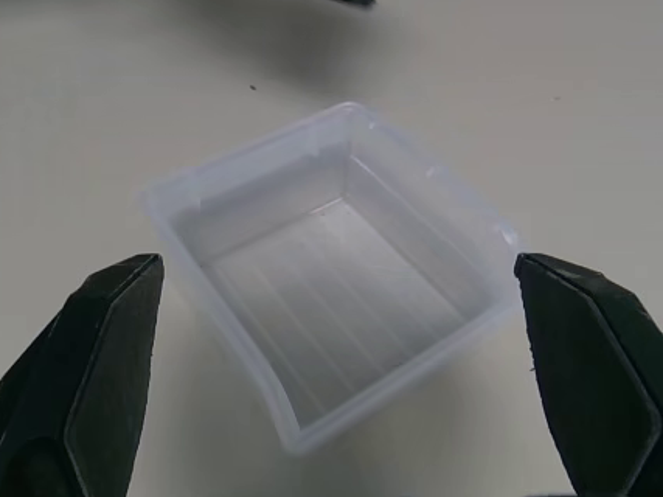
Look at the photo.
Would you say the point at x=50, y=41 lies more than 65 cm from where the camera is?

no

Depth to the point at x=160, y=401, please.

19.9 cm

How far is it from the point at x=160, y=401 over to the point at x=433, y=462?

8.9 cm

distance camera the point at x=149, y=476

18.3 cm

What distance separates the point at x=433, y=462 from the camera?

18.9 cm

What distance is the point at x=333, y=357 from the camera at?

21.3 cm

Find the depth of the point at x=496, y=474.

18.8 cm

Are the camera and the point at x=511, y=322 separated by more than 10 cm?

yes

